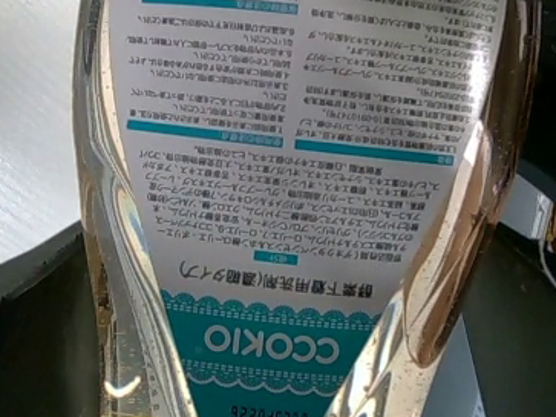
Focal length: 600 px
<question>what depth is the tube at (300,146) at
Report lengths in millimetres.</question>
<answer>89</answer>
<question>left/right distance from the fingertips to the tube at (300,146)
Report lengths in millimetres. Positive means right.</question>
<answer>2</answer>
